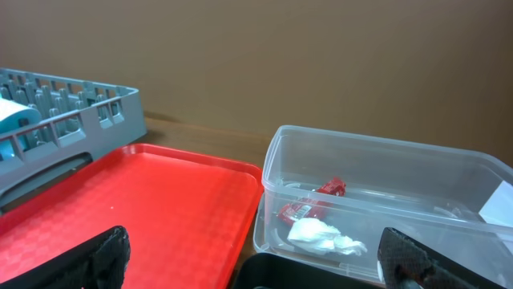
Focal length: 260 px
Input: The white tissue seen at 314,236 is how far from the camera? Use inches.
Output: 11.6 inches
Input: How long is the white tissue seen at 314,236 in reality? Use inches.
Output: 2.7 inches
